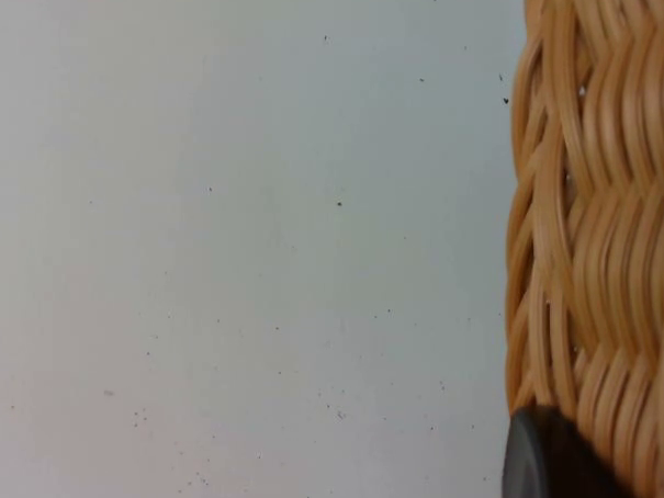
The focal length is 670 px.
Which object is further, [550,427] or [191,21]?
[191,21]

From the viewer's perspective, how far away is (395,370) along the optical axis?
271 mm

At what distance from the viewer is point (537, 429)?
10.3cm

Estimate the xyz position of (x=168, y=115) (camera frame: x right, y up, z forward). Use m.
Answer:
(-0.059, 0.048, 0.244)

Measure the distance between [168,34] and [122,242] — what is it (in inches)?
3.05

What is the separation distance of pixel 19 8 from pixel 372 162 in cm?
13.5

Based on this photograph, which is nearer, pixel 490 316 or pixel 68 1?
pixel 68 1

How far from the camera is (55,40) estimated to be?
0.231 metres

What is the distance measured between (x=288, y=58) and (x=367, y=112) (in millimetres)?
37

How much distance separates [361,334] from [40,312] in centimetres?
11.6

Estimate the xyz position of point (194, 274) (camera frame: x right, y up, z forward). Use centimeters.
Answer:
(-4.9, -0.9, 24.3)

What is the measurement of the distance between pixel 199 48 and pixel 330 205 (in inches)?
2.98

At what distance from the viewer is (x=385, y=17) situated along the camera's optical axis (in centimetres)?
27.7

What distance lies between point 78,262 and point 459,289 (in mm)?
150

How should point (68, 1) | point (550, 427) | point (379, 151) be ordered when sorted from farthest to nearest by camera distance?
point (379, 151) → point (68, 1) → point (550, 427)

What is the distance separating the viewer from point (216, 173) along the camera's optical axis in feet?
0.817

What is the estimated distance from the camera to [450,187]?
0.285m

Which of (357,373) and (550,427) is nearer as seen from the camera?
(550,427)

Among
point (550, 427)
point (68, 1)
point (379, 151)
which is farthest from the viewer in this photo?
point (379, 151)

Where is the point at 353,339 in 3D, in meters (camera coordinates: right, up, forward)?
(0.009, -0.036, 0.264)

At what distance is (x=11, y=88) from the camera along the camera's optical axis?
0.736 feet

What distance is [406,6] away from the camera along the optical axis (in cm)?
28.1

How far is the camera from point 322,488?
0.256 m
